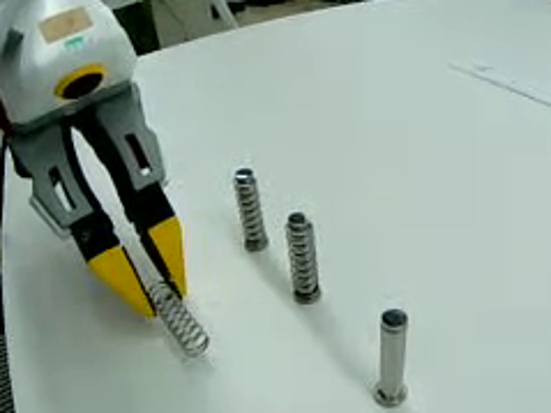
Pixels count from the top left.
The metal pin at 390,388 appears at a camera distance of 22 cm.
